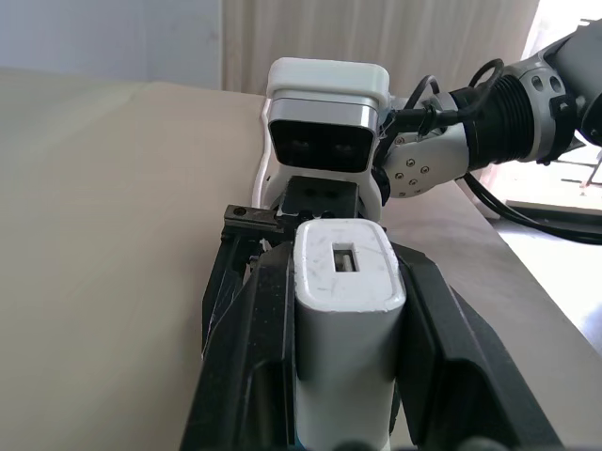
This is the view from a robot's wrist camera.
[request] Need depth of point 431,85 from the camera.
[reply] About 10.1 inches
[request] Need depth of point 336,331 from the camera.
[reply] About 2.7 inches
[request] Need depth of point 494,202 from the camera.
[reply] About 11.8 inches
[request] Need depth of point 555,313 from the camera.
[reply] About 9.4 inches
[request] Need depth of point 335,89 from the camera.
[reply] About 5.4 inches
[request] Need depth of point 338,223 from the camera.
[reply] About 3.7 inches
